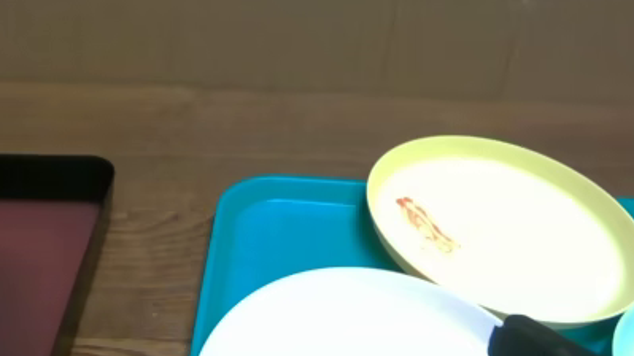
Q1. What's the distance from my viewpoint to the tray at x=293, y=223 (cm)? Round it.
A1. I'd estimate 39 cm.

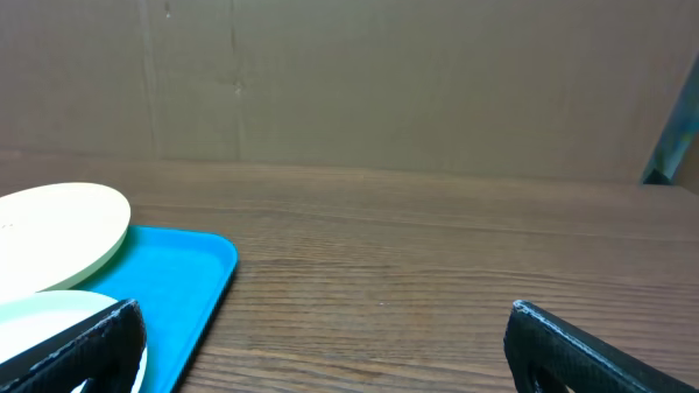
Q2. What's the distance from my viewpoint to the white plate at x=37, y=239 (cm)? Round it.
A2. I'd estimate 40 cm.

